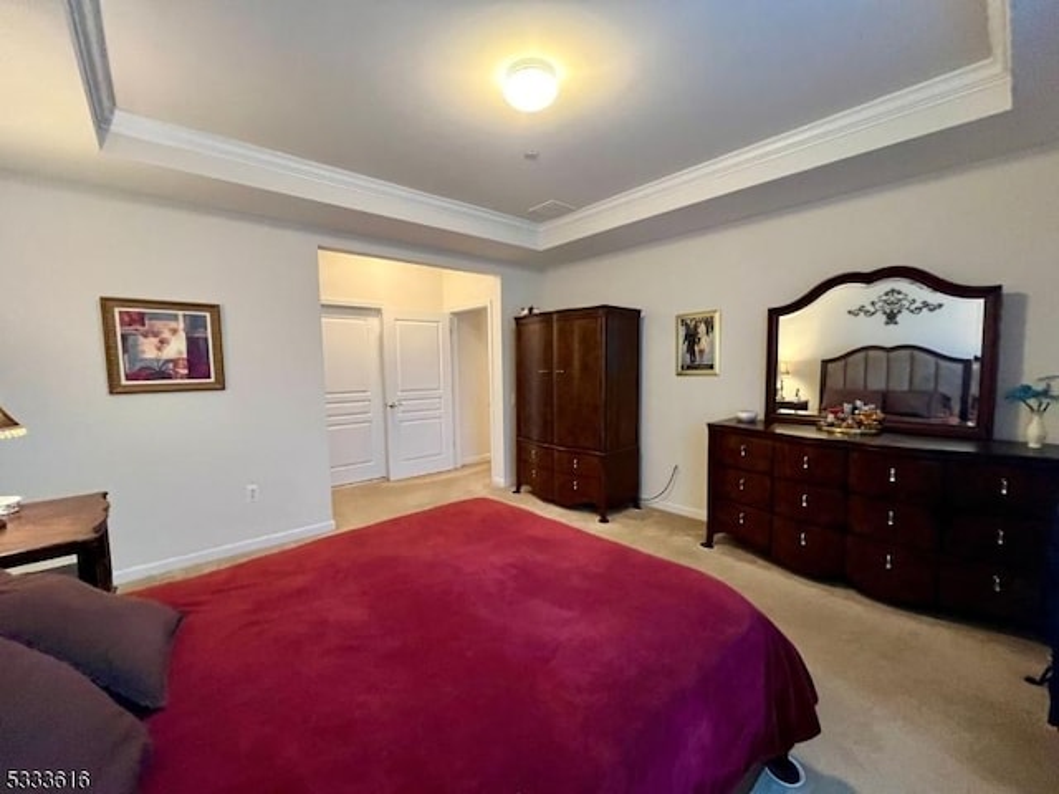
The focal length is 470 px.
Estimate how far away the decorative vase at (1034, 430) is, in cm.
239.5
